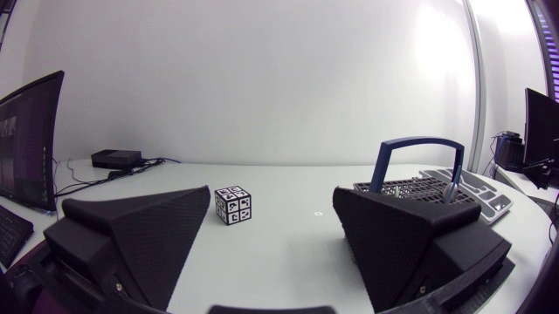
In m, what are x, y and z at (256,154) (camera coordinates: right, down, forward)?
(-0.061, 0.051, 0.808)

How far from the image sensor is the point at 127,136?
0.76 m

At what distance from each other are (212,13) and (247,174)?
2.199 ft

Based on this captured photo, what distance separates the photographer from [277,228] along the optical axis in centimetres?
38.7

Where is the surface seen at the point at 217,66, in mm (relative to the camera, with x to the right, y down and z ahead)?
(-215, -300, 725)

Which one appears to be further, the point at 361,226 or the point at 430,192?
the point at 430,192

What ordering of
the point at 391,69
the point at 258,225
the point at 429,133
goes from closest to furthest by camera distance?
the point at 258,225 < the point at 391,69 < the point at 429,133

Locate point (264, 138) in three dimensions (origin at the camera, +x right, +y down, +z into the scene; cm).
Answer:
(-2.8, -1.7, 79.6)

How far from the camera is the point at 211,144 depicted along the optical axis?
0.79m

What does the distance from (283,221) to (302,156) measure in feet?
1.43

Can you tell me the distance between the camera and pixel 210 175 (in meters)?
0.67

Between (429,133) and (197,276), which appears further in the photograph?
(429,133)

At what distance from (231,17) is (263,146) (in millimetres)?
555

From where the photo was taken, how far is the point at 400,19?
2.278ft

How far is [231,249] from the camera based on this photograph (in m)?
0.31

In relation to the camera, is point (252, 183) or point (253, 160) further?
point (253, 160)

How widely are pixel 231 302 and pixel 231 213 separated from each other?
7.93 inches

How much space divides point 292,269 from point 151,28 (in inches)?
39.36

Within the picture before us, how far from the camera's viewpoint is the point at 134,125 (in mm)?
753

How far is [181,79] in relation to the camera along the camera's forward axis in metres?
0.73

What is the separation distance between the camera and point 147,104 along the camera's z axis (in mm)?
738

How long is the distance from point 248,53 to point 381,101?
2.009ft

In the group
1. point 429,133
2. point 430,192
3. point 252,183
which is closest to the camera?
point 430,192
